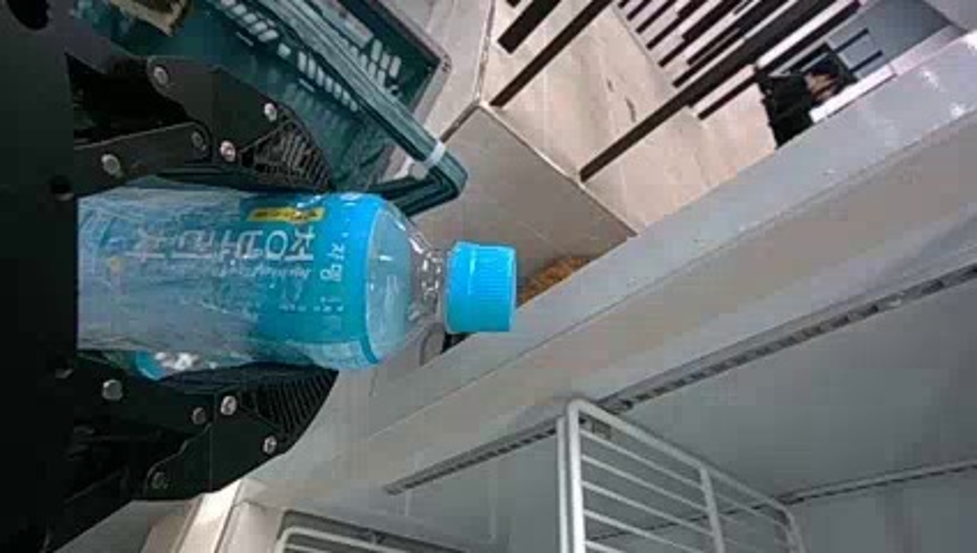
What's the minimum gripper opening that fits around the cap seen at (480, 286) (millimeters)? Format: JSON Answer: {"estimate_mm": 26}
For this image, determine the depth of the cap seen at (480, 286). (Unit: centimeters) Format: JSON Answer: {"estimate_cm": 18.5}
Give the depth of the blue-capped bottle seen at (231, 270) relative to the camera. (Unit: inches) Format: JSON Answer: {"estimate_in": 6.7}
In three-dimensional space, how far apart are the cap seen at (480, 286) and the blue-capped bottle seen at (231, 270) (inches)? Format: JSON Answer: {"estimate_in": 3.4}
